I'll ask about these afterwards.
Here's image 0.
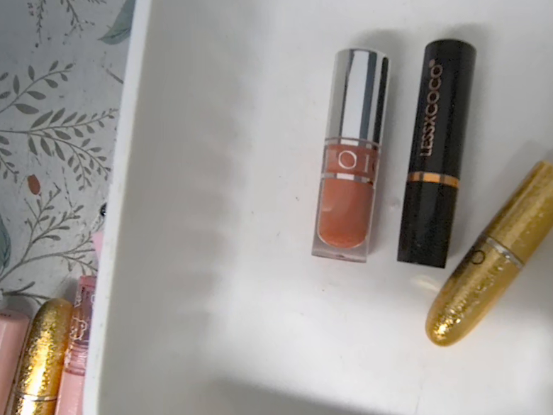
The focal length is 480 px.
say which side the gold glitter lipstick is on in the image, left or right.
Left.
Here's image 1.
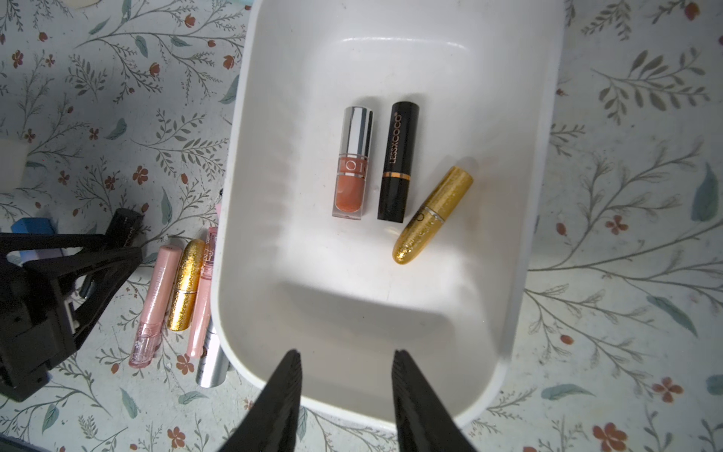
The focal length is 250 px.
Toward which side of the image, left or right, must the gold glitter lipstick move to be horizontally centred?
Right.
